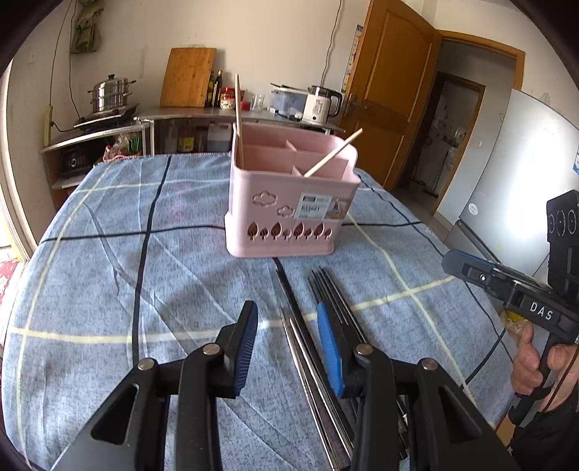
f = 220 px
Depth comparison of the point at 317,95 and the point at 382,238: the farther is the point at 317,95.
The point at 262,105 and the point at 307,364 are 1626 mm apart.
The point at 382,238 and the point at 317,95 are 1084 mm apart.
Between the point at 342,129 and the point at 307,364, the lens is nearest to the point at 307,364.
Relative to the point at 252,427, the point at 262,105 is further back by 1214 mm.
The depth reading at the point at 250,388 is 153 mm.
